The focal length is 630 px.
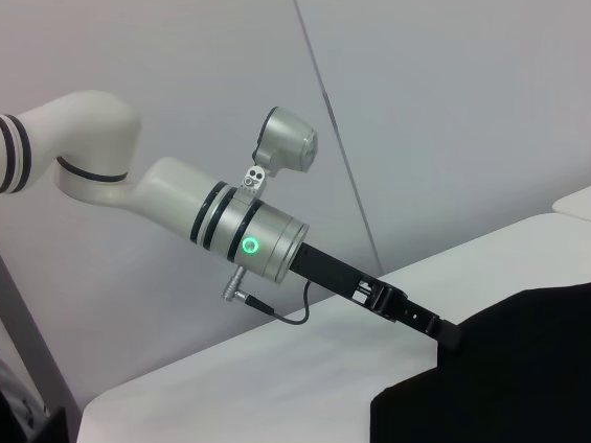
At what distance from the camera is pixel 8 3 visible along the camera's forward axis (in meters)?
0.67

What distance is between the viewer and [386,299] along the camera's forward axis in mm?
500

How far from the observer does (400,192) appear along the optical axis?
2.672ft

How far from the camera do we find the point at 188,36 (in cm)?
71.6

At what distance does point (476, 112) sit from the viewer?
795mm

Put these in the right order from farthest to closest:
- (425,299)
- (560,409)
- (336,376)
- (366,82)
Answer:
(366,82)
(425,299)
(336,376)
(560,409)

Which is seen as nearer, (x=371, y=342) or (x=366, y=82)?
(x=371, y=342)

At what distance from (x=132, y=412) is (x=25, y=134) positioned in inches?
13.25

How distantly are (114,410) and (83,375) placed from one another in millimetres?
102

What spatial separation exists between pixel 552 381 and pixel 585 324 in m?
0.08

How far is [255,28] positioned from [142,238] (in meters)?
0.27

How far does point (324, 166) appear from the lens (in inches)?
31.17

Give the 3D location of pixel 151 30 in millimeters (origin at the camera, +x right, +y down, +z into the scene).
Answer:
(-158, -209, 706)

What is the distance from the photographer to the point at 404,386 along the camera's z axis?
1.702ft

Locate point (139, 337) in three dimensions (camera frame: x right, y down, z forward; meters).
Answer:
(-0.185, 0.139, 0.763)

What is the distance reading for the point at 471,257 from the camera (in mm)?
723

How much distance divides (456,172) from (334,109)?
182 millimetres

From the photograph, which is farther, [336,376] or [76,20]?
[76,20]

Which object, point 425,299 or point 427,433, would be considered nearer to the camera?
point 427,433

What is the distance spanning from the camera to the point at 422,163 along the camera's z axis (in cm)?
80.7

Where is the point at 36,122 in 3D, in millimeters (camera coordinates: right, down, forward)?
(-177, -67, 443)

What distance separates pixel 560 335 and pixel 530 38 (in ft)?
1.40

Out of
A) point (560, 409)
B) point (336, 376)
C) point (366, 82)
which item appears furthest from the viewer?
point (366, 82)
